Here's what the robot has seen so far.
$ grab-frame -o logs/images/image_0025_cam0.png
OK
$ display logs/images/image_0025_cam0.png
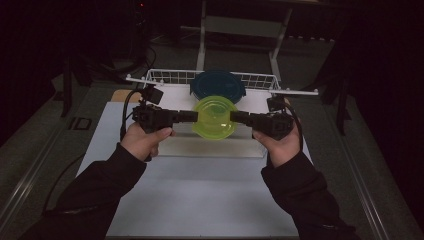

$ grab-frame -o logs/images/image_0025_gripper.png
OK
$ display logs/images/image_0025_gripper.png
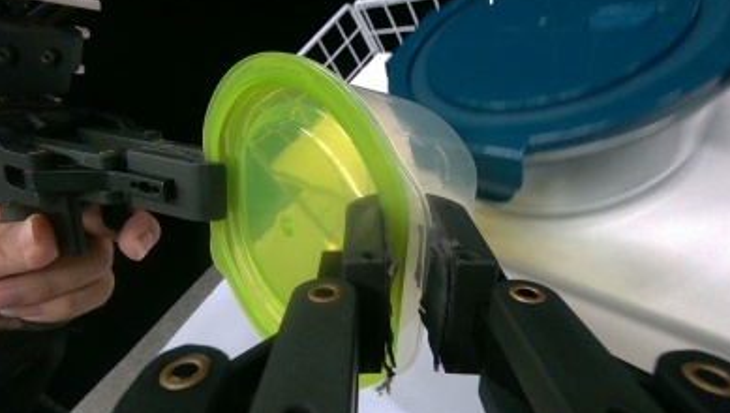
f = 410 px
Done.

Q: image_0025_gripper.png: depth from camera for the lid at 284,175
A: 13.6 centimeters
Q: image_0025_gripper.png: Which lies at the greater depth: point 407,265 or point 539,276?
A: point 539,276
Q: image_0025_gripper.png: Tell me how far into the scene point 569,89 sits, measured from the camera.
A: 14.9 centimeters
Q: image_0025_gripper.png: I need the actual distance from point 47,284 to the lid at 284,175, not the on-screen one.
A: 14.7 centimeters
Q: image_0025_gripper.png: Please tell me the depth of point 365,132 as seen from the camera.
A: 9.6 centimeters
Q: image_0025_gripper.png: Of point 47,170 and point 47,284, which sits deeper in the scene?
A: point 47,284
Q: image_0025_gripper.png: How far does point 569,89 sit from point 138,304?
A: 136.0 centimeters
